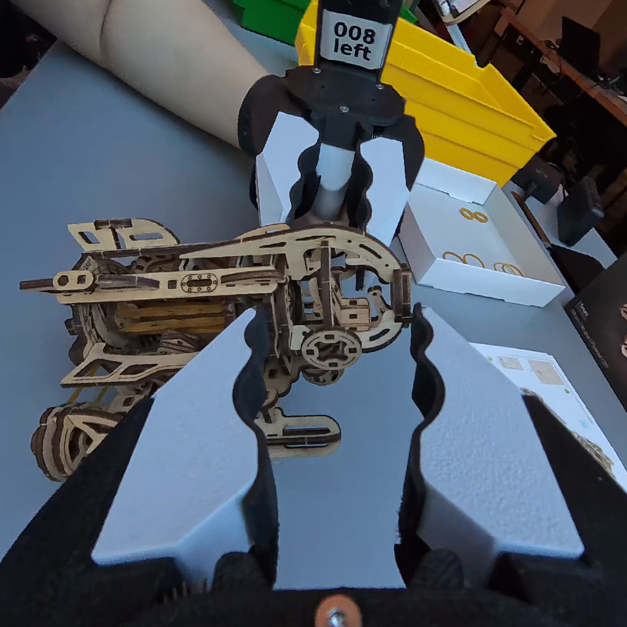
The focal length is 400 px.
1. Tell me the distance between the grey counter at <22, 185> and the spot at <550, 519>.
approx 13.3 inches
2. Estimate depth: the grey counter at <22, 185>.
11.2 inches.
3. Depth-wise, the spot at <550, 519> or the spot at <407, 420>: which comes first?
Closer: the spot at <550, 519>
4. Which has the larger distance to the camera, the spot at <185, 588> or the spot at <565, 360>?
The farther one is the spot at <565, 360>.
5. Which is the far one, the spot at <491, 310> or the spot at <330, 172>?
The spot at <491, 310> is deeper.
